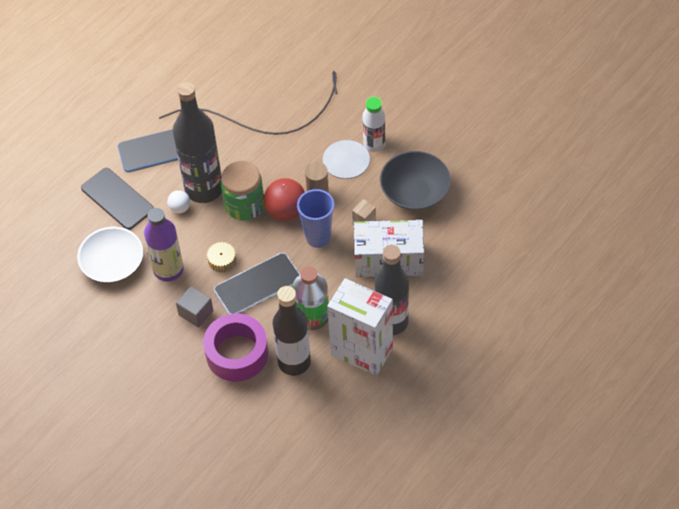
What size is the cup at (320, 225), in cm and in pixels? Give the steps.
Physical size ≈ 11.0 cm
Edge pixels: (312, 190), (325, 245)
Size in the image = √((325 − 312)² + (245 − 190)²) = 57 px
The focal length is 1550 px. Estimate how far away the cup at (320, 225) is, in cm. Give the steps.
Depth = focal length × physical size ÷ size in the image = 1550 × 11.0 ÷ 57 = 299.1 cm
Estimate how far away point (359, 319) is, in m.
2.634
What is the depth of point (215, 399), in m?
2.753
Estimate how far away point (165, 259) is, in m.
2.827
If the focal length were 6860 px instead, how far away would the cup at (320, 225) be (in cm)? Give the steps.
Depth = focal length × physical size ÷ size in the image = 6860 × 11.0 ÷ 57 = 1323.9 cm
